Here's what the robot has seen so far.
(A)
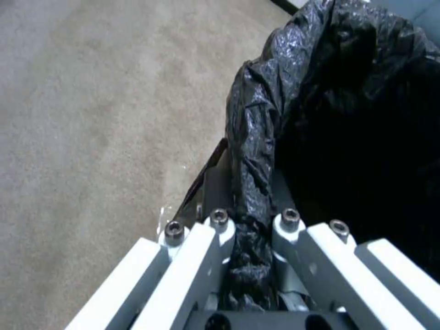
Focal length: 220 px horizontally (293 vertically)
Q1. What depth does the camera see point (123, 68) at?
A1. 61.0 cm

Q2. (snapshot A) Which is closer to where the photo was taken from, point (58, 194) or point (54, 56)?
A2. Point (58, 194)

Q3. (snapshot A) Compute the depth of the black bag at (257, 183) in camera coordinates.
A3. 10.1 cm

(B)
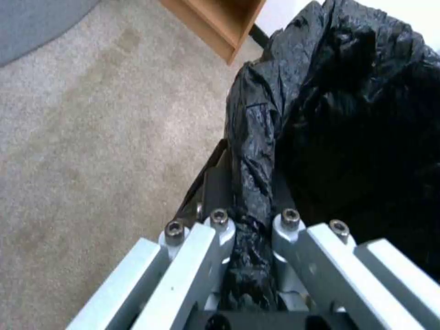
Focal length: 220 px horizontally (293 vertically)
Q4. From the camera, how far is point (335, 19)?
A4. 15.1 cm

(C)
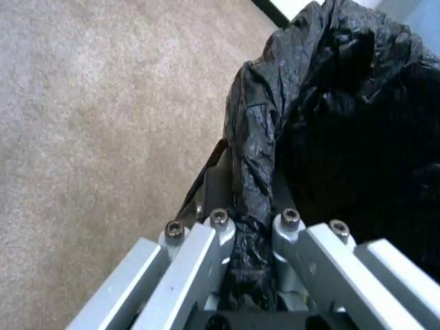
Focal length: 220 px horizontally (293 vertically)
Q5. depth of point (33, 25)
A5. 39.7 cm

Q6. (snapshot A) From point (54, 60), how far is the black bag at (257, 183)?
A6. 62.0 cm

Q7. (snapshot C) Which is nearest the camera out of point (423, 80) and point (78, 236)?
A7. Point (423, 80)

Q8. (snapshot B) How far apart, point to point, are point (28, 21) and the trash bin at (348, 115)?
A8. 52.0 cm

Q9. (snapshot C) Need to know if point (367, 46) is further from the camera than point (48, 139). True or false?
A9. False

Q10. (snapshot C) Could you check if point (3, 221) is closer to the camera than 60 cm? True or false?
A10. True

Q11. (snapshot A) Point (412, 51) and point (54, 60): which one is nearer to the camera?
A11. Point (412, 51)

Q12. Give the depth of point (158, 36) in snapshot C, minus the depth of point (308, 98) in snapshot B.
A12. 40.4 cm

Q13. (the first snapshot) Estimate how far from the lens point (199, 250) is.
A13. 7.5 cm

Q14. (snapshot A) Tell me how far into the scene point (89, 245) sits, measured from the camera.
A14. 38.6 cm

